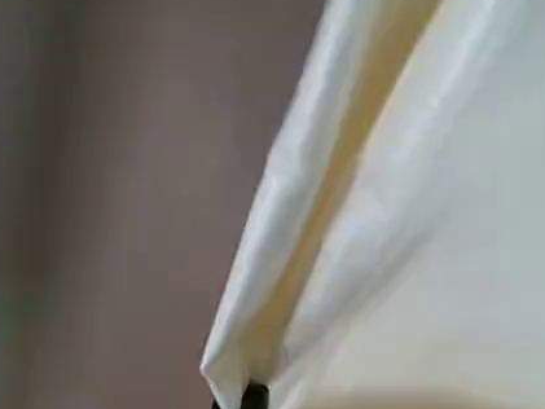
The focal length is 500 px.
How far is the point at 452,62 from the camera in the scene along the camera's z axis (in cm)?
22.3

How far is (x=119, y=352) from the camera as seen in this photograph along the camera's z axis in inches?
20.66

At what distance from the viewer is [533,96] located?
22.0cm

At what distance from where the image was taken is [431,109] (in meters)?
0.231

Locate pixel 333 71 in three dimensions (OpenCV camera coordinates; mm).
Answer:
(28, -62, 237)

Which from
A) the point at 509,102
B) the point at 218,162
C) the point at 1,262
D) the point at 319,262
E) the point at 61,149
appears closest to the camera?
the point at 509,102

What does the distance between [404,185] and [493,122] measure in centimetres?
4.8

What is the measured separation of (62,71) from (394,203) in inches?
15.31

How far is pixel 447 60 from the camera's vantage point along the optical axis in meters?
0.224

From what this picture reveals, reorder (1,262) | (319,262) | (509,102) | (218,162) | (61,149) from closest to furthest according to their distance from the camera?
(509,102), (319,262), (218,162), (61,149), (1,262)

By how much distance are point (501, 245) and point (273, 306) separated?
11.7cm

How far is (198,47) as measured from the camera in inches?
16.55

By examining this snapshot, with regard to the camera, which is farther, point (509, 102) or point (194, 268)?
point (194, 268)

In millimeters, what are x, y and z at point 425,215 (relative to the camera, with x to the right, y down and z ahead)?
(75, 6, 245)

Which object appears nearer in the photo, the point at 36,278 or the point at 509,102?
the point at 509,102

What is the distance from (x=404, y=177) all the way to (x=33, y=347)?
0.538 meters

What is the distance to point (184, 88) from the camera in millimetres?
434

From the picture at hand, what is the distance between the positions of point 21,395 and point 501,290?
2.029ft

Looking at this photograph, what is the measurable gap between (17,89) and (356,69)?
1.428 feet

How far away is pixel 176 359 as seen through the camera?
486 mm

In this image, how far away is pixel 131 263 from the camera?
1.626 feet

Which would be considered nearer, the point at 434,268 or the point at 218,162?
the point at 434,268

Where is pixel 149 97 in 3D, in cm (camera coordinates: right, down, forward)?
(-11.0, -9.5, 45.2)
